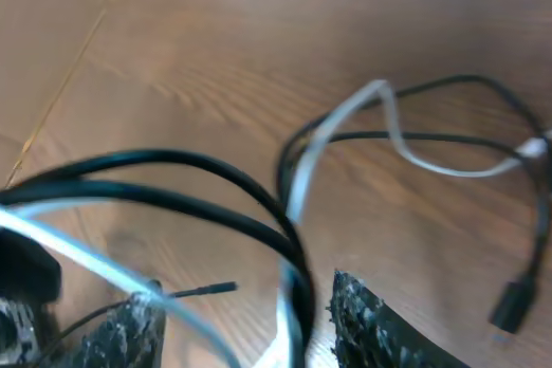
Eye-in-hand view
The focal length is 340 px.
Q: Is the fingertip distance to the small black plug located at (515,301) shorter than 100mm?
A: No
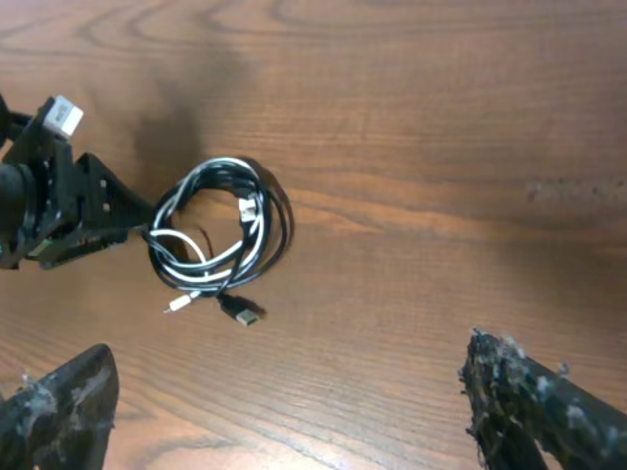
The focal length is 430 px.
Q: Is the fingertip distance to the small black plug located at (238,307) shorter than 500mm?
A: Yes
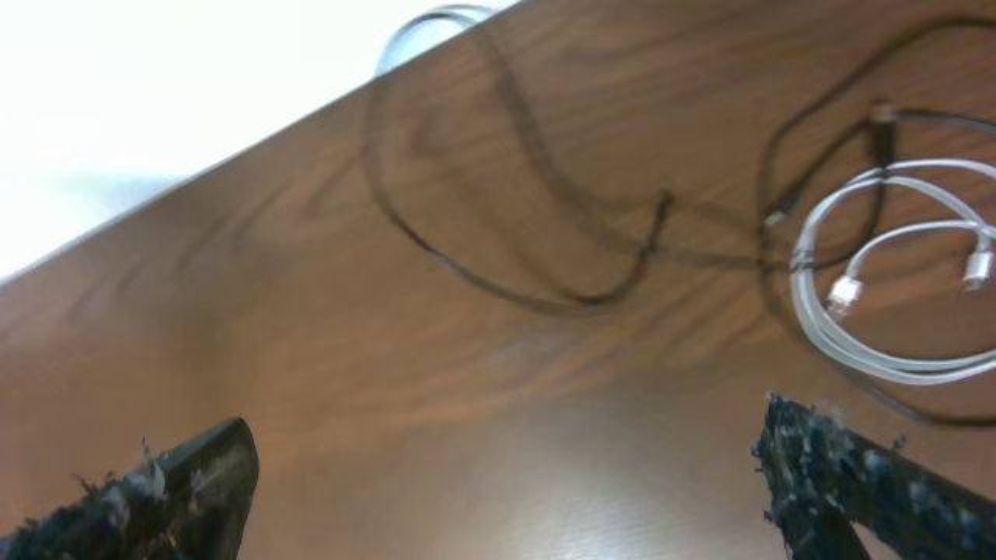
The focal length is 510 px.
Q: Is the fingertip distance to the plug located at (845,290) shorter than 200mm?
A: No
